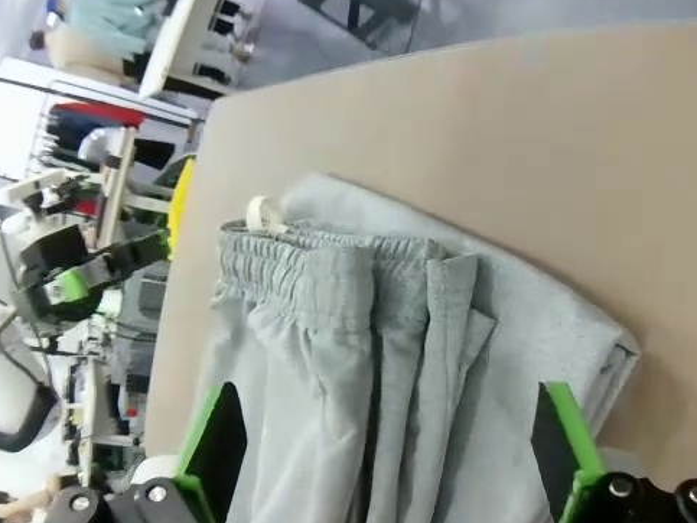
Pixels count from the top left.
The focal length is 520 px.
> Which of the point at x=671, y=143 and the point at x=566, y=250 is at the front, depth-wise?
the point at x=671, y=143
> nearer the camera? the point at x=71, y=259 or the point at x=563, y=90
the point at x=563, y=90
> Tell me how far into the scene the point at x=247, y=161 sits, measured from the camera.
56.3 centimetres
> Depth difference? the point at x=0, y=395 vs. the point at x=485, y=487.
25.1 centimetres
